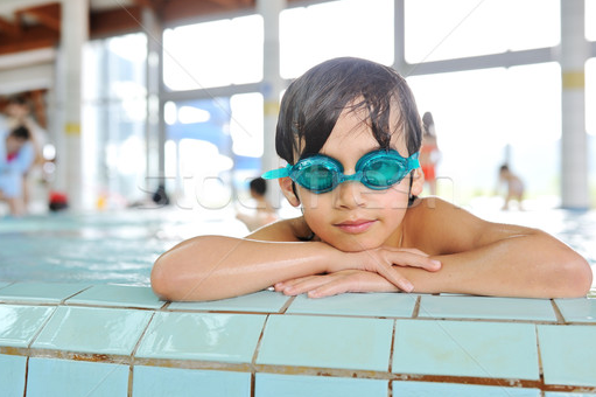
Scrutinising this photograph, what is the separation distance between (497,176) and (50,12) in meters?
13.1

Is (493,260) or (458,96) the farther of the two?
(458,96)

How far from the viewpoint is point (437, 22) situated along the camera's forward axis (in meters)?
7.66

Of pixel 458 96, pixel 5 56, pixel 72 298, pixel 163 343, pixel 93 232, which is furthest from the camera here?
pixel 5 56

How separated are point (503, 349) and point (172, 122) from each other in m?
14.7

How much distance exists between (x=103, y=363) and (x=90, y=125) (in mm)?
16341

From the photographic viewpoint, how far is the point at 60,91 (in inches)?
639

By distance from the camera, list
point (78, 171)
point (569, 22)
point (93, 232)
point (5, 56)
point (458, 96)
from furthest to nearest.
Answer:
1. point (5, 56)
2. point (78, 171)
3. point (458, 96)
4. point (569, 22)
5. point (93, 232)

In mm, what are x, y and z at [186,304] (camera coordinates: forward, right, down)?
(1154, -258, 243)

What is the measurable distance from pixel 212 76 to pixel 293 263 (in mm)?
12979

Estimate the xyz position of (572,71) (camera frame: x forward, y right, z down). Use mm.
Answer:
(8849, 4912, -2269)

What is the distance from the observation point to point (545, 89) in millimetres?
9961

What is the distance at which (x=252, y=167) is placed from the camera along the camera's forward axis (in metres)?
14.2

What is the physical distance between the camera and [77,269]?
7.08 feet

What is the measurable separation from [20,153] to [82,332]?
7.66 m

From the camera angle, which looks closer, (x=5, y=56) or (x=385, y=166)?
(x=385, y=166)

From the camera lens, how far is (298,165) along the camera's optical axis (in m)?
1.31

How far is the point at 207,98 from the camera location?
47.5 ft

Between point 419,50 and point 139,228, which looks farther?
point 419,50

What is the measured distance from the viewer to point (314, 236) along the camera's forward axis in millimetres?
1729

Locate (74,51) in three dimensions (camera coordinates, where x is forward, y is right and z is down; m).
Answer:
(12.14, -5.50, -3.60)

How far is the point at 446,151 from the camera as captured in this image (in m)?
11.2

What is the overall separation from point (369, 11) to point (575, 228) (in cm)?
888
